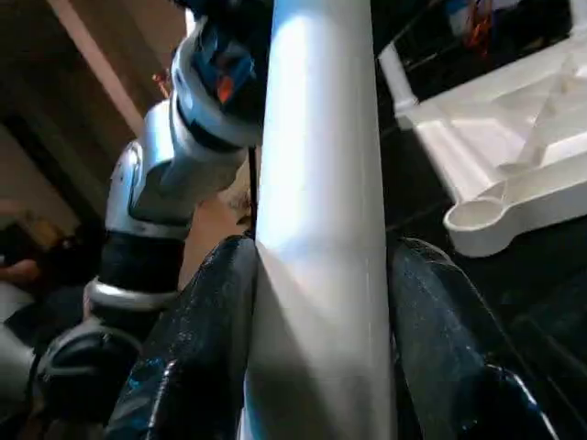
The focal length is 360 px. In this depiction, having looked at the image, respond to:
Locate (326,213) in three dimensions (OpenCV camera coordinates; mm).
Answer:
(9, -4, 98)

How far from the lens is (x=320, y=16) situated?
4.73 inches

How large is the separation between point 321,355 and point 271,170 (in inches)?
2.15

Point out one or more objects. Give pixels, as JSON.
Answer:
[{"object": "round corner socket", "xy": [477, 225]}]

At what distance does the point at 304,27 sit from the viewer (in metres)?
0.120

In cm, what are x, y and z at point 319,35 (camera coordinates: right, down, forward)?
(0.9, -6.3, 11.7)

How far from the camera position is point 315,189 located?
10.1 cm

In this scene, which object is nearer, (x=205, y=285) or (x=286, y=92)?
(x=205, y=285)

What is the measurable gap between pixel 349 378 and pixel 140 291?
0.816 feet

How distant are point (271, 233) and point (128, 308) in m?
0.230

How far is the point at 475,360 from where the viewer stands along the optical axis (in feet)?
0.209

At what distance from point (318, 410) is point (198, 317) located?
0.037m

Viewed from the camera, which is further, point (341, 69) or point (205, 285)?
point (341, 69)

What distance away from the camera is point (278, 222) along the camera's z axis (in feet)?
0.335

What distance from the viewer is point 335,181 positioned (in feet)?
0.334

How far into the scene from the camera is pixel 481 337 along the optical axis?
2.60 inches

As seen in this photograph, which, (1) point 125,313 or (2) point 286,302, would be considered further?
(1) point 125,313

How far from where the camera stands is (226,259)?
0.088 meters
